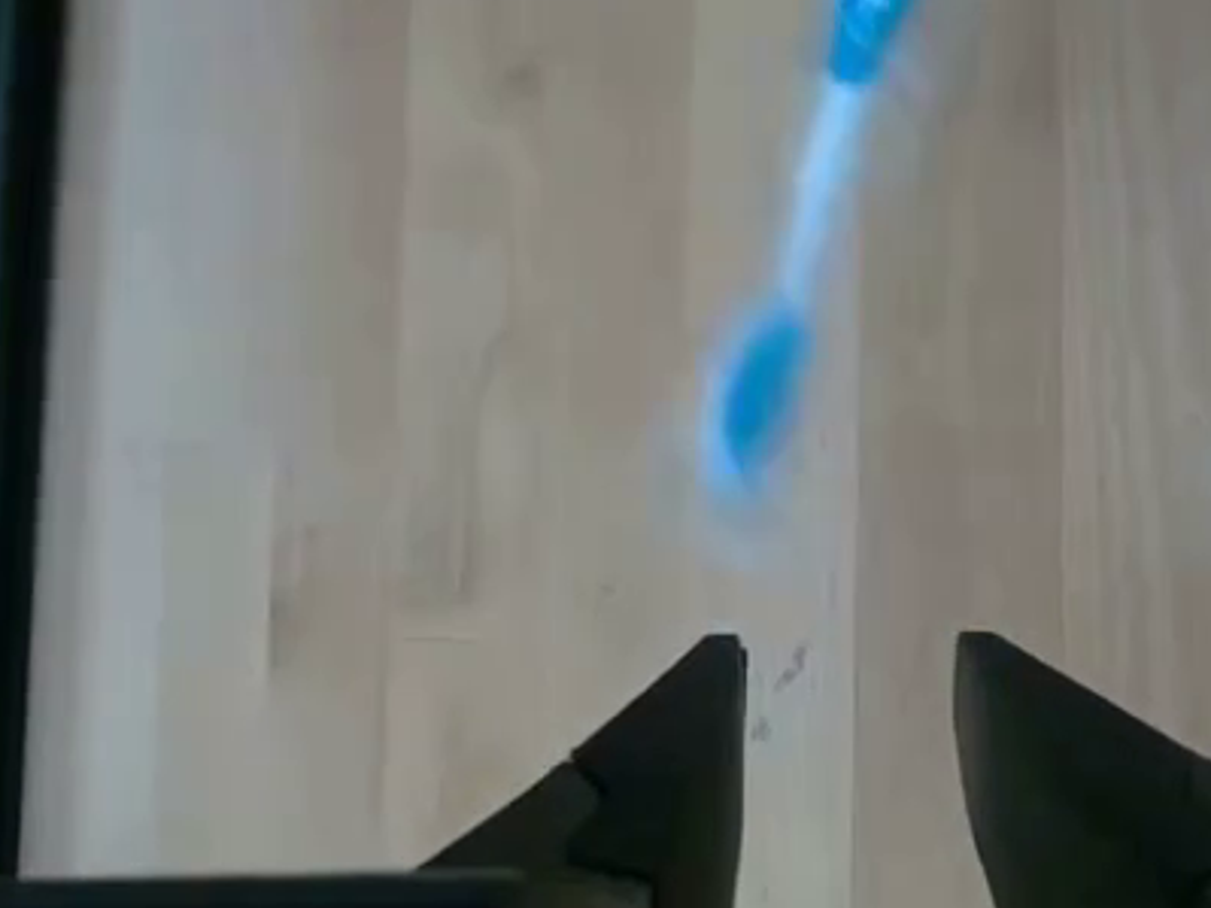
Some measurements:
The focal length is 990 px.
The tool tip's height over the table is 12 centimetres.
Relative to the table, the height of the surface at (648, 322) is 0 centimetres.
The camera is 23 centimetres above the table.
